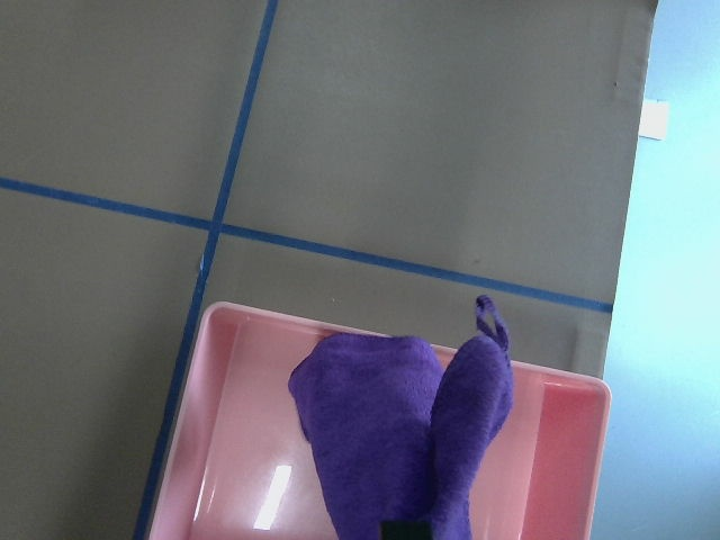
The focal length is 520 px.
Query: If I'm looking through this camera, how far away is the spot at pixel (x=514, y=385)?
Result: It's about 19.6 in away.
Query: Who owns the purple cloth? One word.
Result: Unknown
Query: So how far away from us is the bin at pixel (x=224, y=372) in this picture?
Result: Looks like 18.7 in.
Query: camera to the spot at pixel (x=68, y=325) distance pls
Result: It's about 19.0 in away.
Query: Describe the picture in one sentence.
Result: A purple cloth item with a small loop lies partly in a pink bin, on a grey surface marked with blue lines.
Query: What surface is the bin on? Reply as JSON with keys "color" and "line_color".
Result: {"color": "grey", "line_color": "blue"}
